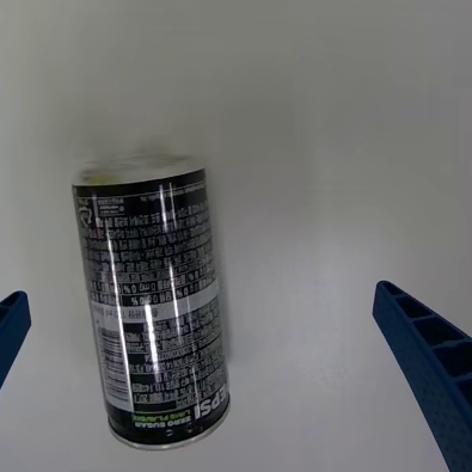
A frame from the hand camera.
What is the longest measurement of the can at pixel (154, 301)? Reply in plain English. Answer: 11.9 cm, roughly.
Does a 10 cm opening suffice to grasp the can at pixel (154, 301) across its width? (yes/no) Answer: Yes
